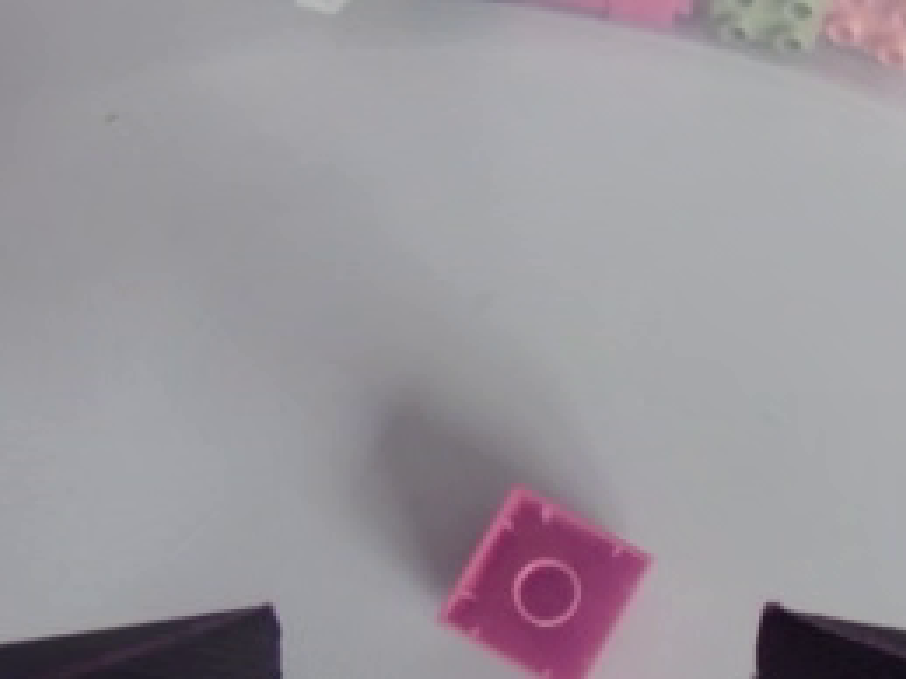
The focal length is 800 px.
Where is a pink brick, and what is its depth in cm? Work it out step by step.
Location: (554, 572)
Opposite edges: (507, 655), (582, 520)
Apparent size = sqrt((582 - 507)^2 + (655 - 520)^2) = 154 px
True size ≈ 3.0 cm
Distance from the camera = focal length * true size / apparent size = 800 * 3.0 / 154 = 15.6 cm
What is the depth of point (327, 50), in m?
0.222
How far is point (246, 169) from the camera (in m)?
0.211
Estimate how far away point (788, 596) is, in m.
0.168
